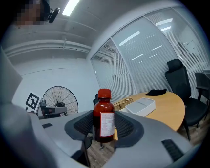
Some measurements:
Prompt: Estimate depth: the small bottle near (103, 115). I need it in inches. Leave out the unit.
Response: 3.6

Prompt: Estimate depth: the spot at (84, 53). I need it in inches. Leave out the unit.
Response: 72.5

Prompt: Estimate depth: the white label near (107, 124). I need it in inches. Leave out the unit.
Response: 3.5

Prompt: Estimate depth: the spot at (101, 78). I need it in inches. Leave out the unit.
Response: 61.6

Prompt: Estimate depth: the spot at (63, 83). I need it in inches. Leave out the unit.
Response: 44.3

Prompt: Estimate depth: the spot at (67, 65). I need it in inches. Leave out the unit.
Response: 51.2

